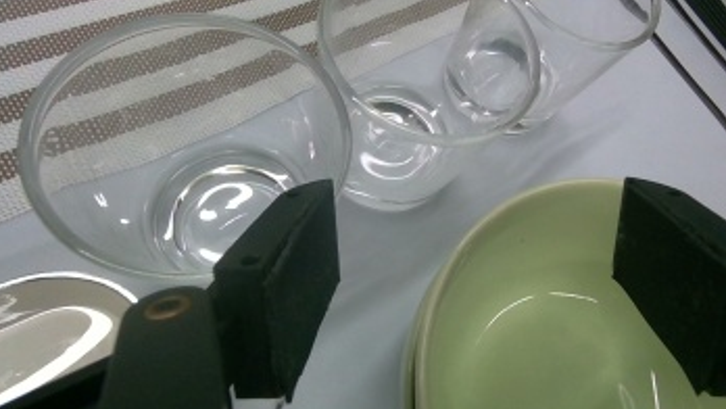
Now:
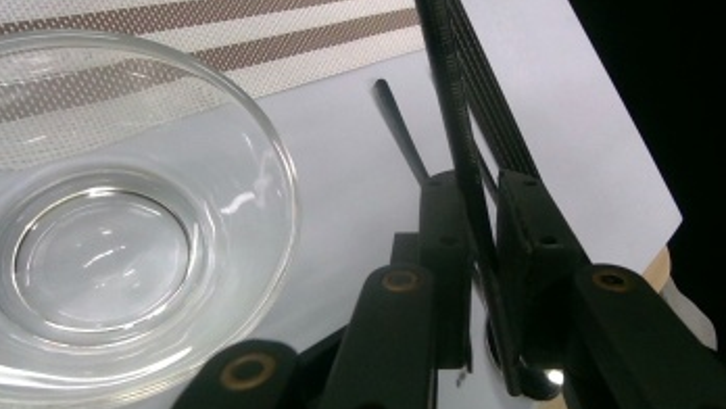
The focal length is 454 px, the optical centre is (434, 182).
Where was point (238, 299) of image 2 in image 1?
[565, 111]
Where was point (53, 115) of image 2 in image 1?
[449, 11]
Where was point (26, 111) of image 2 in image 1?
[438, 9]
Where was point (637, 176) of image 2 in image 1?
out of view
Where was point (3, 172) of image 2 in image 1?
[439, 39]
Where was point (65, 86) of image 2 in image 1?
out of view
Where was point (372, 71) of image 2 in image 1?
out of view
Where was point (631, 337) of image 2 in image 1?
on the gripper
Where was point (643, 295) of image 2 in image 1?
on the gripper
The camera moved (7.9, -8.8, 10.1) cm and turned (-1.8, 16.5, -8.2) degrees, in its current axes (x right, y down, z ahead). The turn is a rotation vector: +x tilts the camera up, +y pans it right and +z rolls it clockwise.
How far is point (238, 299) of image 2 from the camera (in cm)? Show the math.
In image 1: (565, 111)
Lens distortion: small
Corrected for the turn = (565, 111) rotated by (1.8, -16.5, 8.2) degrees = (441, 109)
Parallax in x = 441 - 238 = 203 px
Pixels from centre = 441 - 434 = 7 px
Depth = (focal length * move right - pixels from centre * move ahead) / parallax = (454 * 7.9 - 7 * 10.1) / 203 = (3586.6 - 70.7) / 203 = 3515.9 / 203 = 17.3 cm
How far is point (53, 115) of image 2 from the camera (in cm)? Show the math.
In image 1: (449, 11)
Lens distortion: small
Corrected for the turn = (449, 11) rotated by (1.8, -16.5, 8.2) degrees = (342, -16)
Parallax in x = 342 - 53 = 289 px
Pixels from centre = 342 - 434 = -92 px
Depth = (focal length * move right - pixels from centre * move ahead) / parallax = (454 * 7.9 - (-92) * 10.1) / 289 = (3586.6 - (-929.2)) / 289 = 4515.8 / 289 = 15.6 cm
